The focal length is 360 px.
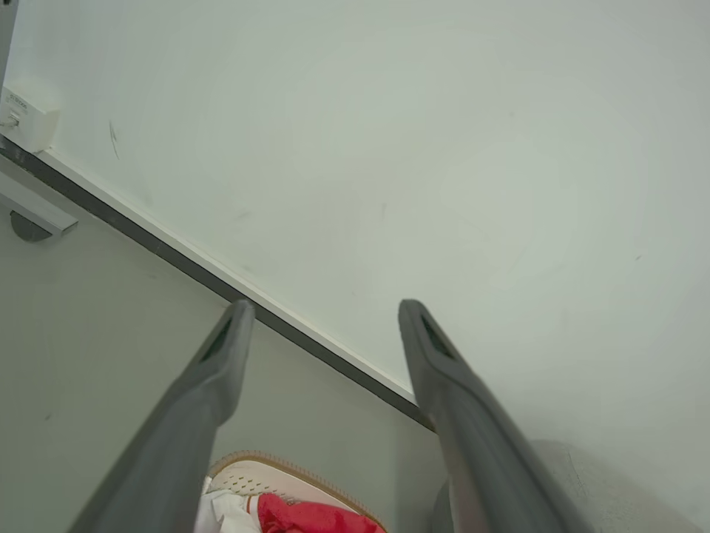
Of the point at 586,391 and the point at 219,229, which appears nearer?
the point at 219,229

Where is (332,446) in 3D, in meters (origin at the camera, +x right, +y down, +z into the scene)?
(-0.045, 0.361, 0.706)

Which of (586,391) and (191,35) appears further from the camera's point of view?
(586,391)

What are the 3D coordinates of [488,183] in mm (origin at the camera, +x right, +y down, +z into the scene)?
(224, -140, 639)

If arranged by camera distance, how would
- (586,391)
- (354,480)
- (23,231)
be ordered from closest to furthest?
1. (23,231)
2. (354,480)
3. (586,391)

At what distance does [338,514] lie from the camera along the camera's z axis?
458 millimetres

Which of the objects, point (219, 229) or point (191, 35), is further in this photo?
point (219, 229)

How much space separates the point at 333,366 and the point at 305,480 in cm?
40.4

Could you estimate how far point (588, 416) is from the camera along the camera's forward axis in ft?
2.928

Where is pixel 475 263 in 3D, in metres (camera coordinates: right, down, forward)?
(0.228, -0.004, 0.714)

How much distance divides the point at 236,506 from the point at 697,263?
2.849 ft

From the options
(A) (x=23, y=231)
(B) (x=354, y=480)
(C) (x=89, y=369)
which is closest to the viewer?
(C) (x=89, y=369)

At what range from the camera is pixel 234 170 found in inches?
25.47

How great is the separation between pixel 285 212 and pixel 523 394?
691 mm

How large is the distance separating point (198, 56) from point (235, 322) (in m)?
0.621

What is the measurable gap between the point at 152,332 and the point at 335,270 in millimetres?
364

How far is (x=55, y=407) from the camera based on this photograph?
1.411 feet

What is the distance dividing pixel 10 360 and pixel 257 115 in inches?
20.48

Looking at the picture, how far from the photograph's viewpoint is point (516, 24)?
0.528 m

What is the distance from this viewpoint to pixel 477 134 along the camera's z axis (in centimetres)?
60.3

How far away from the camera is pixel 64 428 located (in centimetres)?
42.1

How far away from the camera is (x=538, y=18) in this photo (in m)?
0.525

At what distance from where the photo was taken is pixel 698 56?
1.748 feet
